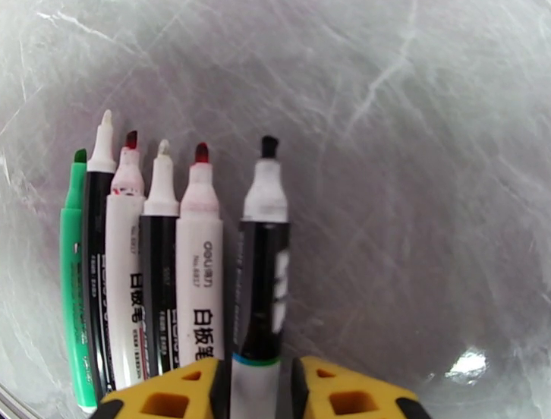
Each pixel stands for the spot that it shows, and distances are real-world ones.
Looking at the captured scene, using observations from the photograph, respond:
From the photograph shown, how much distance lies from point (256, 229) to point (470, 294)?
76 mm

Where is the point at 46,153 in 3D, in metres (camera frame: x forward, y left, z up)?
(0.132, 0.119, 0.030)

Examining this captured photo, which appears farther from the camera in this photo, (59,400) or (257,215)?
(59,400)

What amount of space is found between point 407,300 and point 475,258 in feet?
0.092

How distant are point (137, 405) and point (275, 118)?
0.097 metres

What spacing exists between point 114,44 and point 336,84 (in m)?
0.108

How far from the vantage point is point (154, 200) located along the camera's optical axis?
10.0cm

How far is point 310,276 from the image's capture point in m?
0.102

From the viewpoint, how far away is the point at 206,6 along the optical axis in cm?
11.4

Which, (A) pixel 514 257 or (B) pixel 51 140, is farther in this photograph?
(B) pixel 51 140

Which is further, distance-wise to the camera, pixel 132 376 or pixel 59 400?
pixel 59 400

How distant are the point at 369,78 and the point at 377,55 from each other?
0.011 m

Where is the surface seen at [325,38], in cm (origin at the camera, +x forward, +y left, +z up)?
(10.3, -1.9, 6.2)

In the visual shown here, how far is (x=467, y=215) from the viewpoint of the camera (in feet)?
0.299

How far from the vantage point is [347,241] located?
0.327ft

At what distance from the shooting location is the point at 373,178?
0.099 meters

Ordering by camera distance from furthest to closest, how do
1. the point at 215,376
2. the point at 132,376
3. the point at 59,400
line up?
the point at 59,400 → the point at 132,376 → the point at 215,376

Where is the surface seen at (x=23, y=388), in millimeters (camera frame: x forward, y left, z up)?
(140, 180, -129)

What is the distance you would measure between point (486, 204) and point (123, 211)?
0.410 ft

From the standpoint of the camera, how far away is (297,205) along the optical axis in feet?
0.340

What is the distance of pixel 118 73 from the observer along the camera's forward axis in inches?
4.81

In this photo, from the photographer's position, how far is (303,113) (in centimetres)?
10.4

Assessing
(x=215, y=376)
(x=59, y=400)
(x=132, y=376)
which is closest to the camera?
(x=215, y=376)
